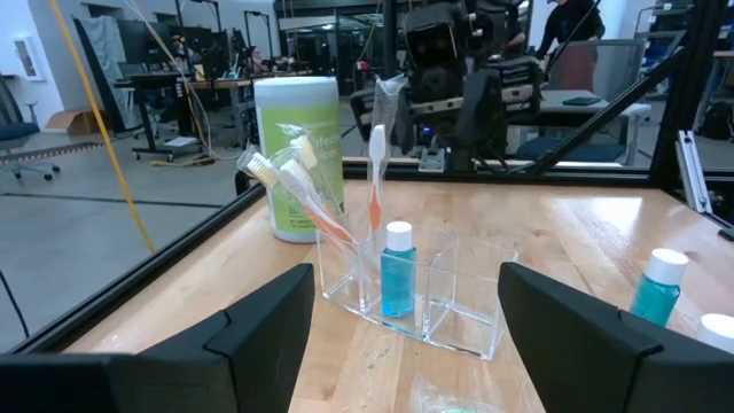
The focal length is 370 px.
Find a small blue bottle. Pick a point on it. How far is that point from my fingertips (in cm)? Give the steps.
Where the fingertips would meet: pixel (404, 275), depth ≈ 11.0 cm
Small blue bottle: pixel (398, 254), depth ≈ 32.1 cm
Forward = object depth - fingertip depth = 32.1 - 11.0 = 21.1 cm
Right of the fingertips ≈ 1.4 cm
Down from the fingertips ≈ 1.9 cm
Total distance = sqrt(forward^2 + right^2 + down^2) = sqrt(21.1^2 + 1.4^2 + 1.9^2) = 21.2 cm
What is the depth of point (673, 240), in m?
0.486
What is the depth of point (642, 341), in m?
0.061
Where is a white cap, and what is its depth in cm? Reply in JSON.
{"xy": [398, 228], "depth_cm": 32.6}
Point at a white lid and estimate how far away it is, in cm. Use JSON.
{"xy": [715, 334], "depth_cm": 20.6}
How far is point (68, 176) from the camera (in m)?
3.855
